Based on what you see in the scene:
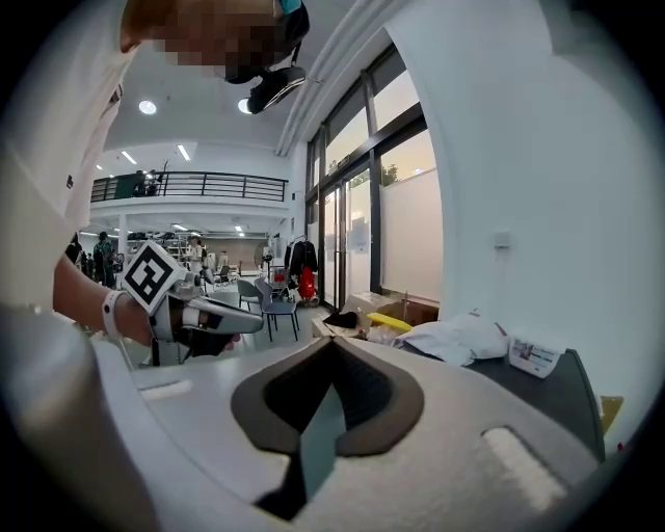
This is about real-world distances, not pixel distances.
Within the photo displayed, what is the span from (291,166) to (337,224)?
3113mm

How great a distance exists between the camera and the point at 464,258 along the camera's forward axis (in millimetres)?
785

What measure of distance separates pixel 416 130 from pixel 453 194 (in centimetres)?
107.3

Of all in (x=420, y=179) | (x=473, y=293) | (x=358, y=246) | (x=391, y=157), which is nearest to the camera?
(x=473, y=293)

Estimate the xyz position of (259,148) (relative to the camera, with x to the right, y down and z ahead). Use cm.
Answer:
(-230.7, -371.2, 412.9)

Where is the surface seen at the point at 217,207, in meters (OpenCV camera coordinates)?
(-3.238, -1.596, 3.780)

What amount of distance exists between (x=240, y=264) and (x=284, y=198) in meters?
2.984

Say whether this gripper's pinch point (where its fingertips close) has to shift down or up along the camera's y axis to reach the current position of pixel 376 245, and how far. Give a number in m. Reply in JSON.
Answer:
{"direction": "up", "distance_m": 0.265}

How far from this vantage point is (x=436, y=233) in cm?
122.7

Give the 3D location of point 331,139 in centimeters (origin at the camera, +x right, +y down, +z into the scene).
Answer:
(2.6, -267.5, 288.5)

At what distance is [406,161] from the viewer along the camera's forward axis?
145.0 cm

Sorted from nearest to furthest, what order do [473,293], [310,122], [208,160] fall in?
[473,293] → [310,122] → [208,160]

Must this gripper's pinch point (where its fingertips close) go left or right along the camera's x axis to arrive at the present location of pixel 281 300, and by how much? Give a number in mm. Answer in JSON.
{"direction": "left", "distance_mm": 1122}

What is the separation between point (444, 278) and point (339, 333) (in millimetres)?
906

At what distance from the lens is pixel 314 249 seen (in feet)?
10.645

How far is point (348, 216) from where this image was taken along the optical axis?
241.0 centimetres

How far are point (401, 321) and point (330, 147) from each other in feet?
11.625

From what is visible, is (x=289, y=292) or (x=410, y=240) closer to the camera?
(x=410, y=240)

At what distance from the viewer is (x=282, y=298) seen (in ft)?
11.362

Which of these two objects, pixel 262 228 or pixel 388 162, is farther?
pixel 262 228

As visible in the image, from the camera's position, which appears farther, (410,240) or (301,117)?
(301,117)

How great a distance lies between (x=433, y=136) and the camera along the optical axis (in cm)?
84.5

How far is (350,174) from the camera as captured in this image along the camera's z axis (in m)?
2.238

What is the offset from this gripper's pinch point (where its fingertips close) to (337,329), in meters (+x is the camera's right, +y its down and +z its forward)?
(0.063, 0.535, 1.204)

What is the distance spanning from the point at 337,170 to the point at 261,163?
3.343 metres

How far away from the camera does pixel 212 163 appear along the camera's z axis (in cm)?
359.8

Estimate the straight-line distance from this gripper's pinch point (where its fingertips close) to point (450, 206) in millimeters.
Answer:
1148
